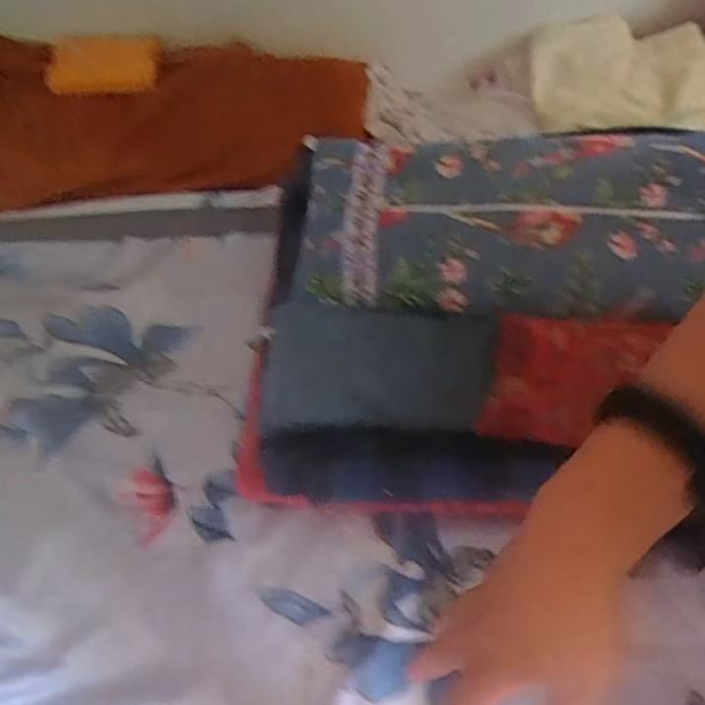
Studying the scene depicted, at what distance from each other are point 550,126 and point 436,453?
0.36 metres

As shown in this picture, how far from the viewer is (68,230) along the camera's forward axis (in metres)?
0.70

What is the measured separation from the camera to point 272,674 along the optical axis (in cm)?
50.4

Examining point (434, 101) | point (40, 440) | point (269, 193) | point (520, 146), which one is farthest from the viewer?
point (434, 101)

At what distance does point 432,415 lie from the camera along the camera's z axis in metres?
0.49

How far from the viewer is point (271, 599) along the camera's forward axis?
1.726 feet

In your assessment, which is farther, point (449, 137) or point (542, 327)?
point (449, 137)

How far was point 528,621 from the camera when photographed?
309mm

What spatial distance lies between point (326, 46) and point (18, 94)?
1.219 ft

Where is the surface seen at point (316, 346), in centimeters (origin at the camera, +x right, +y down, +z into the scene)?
(-2.9, -0.5, 48.2)

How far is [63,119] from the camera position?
702 millimetres

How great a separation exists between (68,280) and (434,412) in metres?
0.45

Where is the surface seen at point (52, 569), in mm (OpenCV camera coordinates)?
(-269, 195, 539)

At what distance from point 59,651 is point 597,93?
733 millimetres

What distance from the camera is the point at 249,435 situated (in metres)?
0.56

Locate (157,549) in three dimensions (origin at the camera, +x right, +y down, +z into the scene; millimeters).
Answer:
(-180, 182, 553)

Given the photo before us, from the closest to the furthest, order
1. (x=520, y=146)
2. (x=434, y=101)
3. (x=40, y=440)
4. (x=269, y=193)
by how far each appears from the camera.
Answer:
(x=520, y=146), (x=40, y=440), (x=269, y=193), (x=434, y=101)

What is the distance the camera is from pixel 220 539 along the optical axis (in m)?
0.55

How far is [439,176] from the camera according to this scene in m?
0.51

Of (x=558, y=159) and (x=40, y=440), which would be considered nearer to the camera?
(x=558, y=159)

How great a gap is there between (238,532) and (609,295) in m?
0.38

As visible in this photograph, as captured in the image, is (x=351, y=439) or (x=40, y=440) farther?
(x=40, y=440)

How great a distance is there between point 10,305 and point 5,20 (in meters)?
0.38
